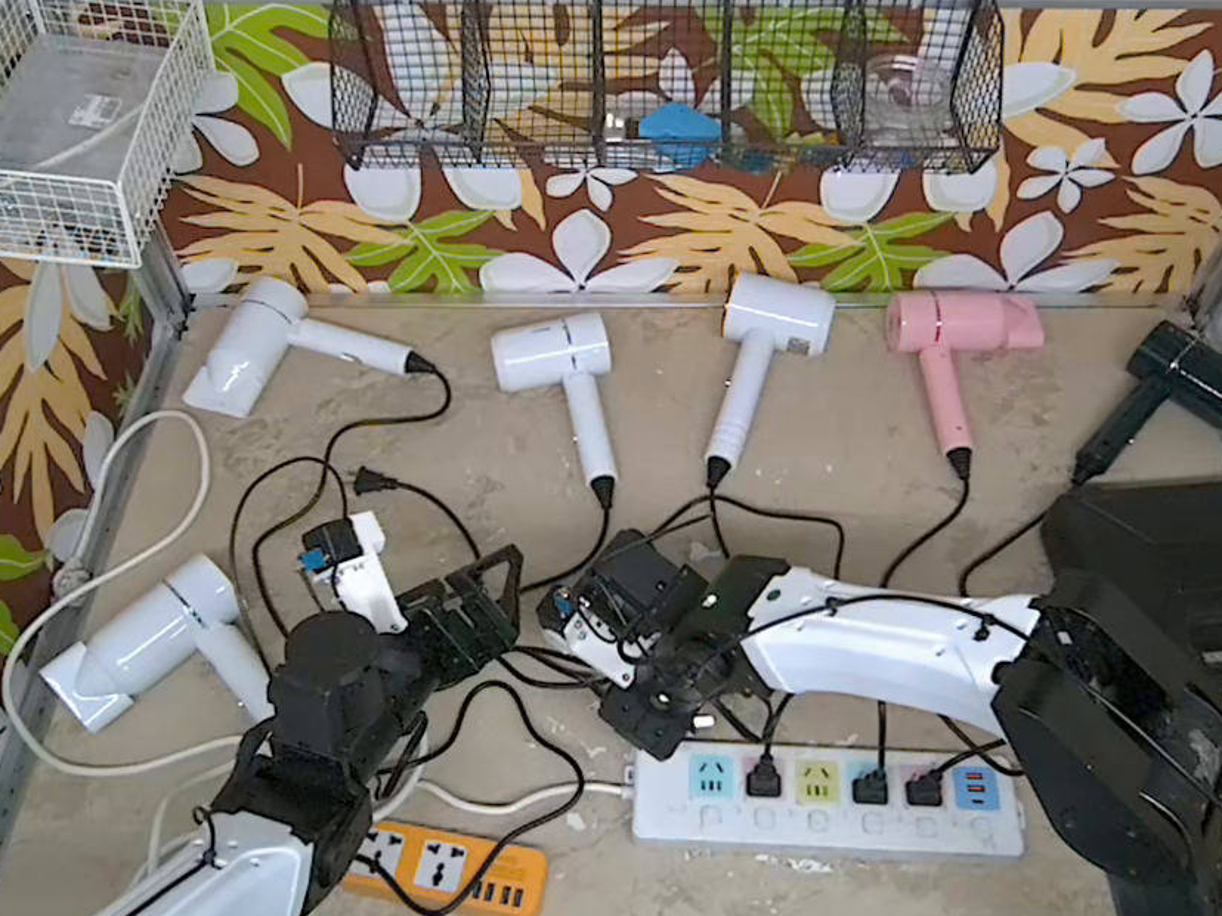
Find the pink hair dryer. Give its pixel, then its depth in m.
(933, 325), 1.136 m
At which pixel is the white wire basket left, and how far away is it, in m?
(53, 123), 0.865 m
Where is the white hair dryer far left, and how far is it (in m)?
(266, 319), 1.142 m
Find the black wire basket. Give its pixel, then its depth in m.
(476, 50), 0.983 m
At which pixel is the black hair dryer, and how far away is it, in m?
(1182, 365), 1.109 m
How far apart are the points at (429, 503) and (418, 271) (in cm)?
31.6
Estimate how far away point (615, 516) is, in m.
1.045
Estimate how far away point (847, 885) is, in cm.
84.2
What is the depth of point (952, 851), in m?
0.838
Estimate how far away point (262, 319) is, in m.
1.143
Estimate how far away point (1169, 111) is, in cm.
108.0
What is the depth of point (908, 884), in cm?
84.3
